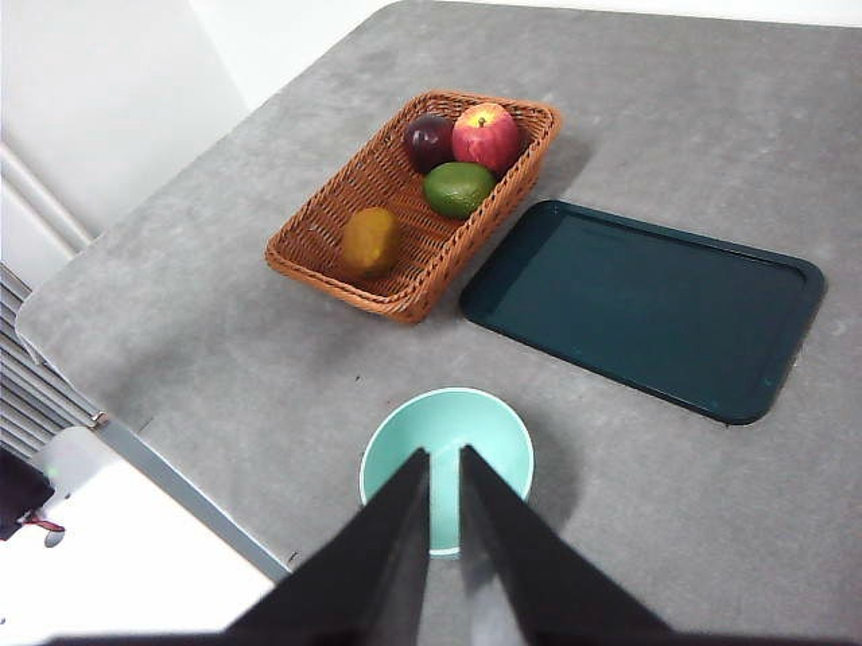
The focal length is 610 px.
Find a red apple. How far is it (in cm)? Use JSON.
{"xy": [488, 133], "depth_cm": 59.6}
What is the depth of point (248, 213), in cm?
74.8
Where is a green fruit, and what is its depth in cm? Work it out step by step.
Position in the image: (458, 189)
Endpoints: (433, 210), (478, 164)
Size in pixels = sqrt((478 - 433)^2 + (210 - 164)^2) = 64 px
Physical size: about 6.3 cm
Depth = focal length * physical size / size in pixels = 610 * 6.3 / 64 = 60.0 cm
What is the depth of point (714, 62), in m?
0.694
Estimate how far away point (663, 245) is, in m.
0.542
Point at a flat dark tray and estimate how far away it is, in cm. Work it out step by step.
Position in the image: (643, 304)
Endpoints: (504, 239), (796, 354)
Size in pixels = sqrt((796 - 504)^2 + (354 - 239)^2) = 314 px
Physical size: about 26.9 cm
Depth = focal length * physical size / size in pixels = 610 * 26.9 / 314 = 52.3 cm
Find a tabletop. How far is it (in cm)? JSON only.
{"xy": [241, 362], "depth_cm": 59.2}
